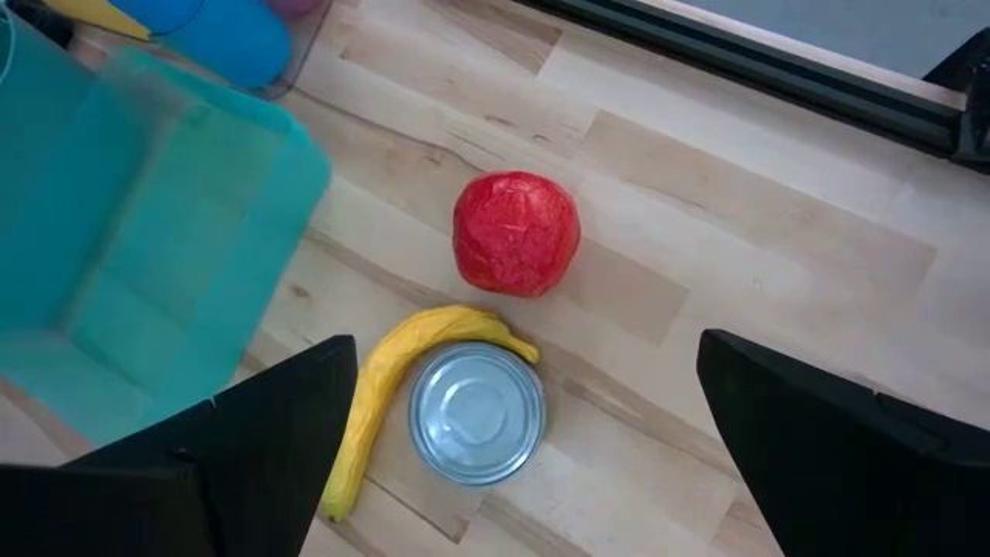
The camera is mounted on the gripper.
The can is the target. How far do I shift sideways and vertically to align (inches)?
left by 0.8 inches, then down by 5.2 inches
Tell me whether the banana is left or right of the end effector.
left
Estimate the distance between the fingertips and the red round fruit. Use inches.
6.8 inches
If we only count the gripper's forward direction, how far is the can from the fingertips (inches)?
6.5 inches
